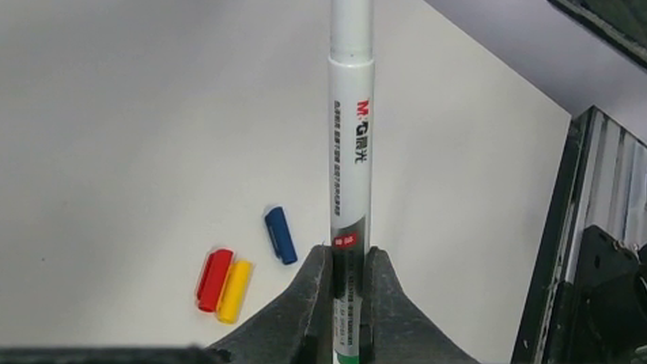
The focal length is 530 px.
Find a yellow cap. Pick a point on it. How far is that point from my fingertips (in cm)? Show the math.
Where the fingertips would meet: pixel (380, 266), depth ≈ 14.9 cm
Yellow cap: pixel (237, 280), depth ≈ 34.8 cm
Forward = object depth - fingertip depth = 34.8 - 14.9 = 19.9 cm
Right of the fingertips ≈ -9.2 cm
Down from the fingertips ≈ 3.4 cm
Total distance = √(forward² + right² + down²) = √(19.9² + (-9.2)² + 3.4²) = 22.2 cm
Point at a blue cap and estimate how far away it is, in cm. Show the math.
Position in the image: (276, 222)
Edges: (272, 209), (288, 264)
Size in pixels = √((288 - 272)² + (264 - 209)²) = 57 px
Physical size ≈ 4.1 cm
Depth = focal length · physical size / size in pixels = 530 · 4.1 / 57 = 38.1 cm
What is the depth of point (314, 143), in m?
0.438
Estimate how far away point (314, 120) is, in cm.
44.9
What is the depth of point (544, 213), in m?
0.535
